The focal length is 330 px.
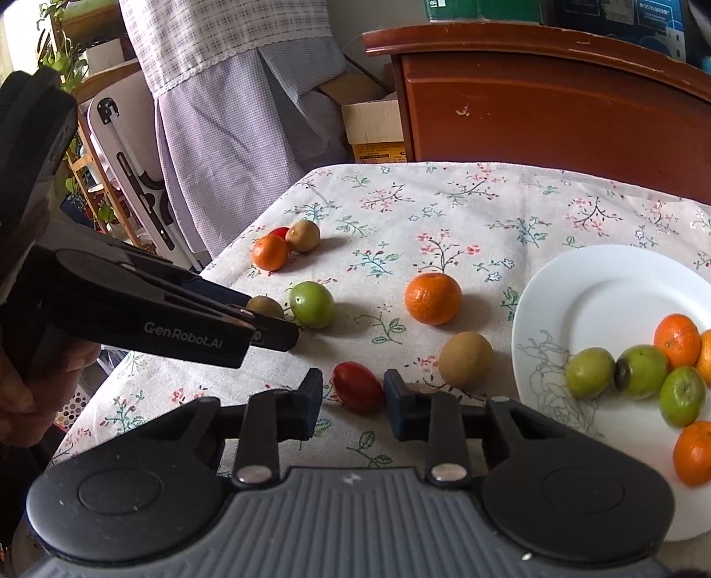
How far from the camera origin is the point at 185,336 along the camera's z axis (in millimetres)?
106

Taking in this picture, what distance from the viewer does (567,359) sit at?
147 mm

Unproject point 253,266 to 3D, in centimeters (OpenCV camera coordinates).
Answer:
(-8.5, -2.8, 27.9)

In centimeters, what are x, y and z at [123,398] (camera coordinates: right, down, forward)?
(-16.2, 7.0, 18.8)

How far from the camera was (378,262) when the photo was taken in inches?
9.83

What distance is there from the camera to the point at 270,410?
8.4 cm

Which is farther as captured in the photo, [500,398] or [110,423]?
[110,423]

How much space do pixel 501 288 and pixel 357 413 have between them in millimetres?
121

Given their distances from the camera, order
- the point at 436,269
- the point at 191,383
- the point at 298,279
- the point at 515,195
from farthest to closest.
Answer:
the point at 515,195, the point at 298,279, the point at 436,269, the point at 191,383

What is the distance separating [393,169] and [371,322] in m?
0.224

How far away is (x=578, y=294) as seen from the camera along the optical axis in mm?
173

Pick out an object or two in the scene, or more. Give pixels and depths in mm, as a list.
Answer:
- red cherry tomato (358,386): 157 mm
- white plate (596,294): 172 mm

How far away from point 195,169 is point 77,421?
482 millimetres

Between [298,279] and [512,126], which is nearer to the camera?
[298,279]

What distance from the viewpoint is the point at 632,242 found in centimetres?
20.3

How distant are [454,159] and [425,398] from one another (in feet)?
1.034

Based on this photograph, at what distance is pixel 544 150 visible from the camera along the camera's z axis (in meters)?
0.277

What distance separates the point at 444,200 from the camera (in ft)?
0.963
